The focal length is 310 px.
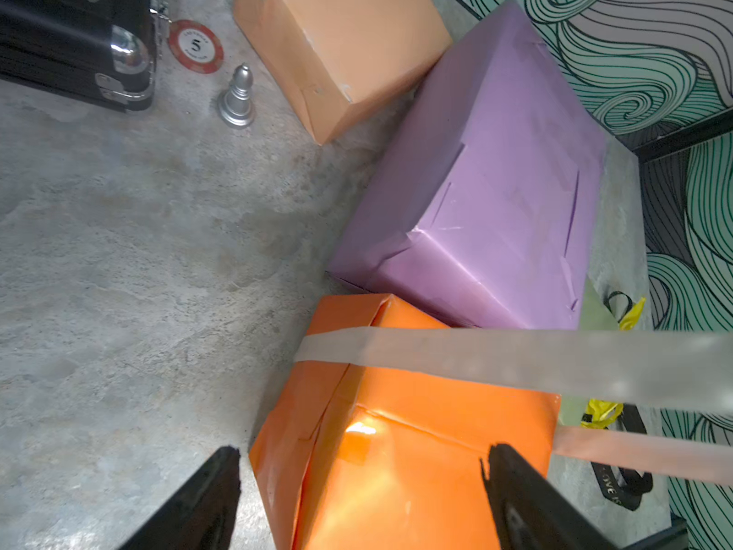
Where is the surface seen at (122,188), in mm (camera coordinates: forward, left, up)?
(212, 168, 56)

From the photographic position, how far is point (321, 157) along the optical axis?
294 millimetres

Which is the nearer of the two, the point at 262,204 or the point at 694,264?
the point at 262,204

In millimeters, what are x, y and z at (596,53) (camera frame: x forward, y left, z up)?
(552, -405, 363)

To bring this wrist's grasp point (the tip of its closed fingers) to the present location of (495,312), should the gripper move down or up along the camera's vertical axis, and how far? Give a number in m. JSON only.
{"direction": "up", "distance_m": 0.029}

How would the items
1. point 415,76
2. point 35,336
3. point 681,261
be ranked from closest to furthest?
1. point 35,336
2. point 415,76
3. point 681,261

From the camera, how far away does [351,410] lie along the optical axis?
15.5 centimetres

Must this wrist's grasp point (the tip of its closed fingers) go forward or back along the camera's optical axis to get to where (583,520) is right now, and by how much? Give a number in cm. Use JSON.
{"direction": "back", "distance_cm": 3.0}

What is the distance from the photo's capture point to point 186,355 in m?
0.216

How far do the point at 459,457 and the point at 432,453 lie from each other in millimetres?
22

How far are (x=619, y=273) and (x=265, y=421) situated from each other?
68.2cm

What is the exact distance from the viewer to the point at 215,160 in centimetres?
24.6

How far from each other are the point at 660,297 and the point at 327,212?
2.663 feet

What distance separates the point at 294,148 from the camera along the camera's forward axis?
0.922ft

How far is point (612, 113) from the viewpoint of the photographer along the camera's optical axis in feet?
2.196

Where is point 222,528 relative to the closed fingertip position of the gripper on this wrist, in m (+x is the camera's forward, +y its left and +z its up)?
(-0.014, 0.037, -0.011)

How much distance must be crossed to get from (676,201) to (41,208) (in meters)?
1.045

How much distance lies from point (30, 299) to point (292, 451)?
0.583ft

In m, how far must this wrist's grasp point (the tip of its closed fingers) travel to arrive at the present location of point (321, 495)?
0.067

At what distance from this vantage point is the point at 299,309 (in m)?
0.262

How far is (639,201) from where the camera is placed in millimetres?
694

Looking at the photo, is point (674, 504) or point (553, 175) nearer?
point (553, 175)

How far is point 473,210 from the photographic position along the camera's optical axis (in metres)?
0.194

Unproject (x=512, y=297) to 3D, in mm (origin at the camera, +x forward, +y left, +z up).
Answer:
(203, -96, -14)

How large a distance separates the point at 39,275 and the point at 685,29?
2.837 feet

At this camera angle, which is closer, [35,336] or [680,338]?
[680,338]

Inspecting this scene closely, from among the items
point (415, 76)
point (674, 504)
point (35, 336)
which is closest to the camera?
point (35, 336)
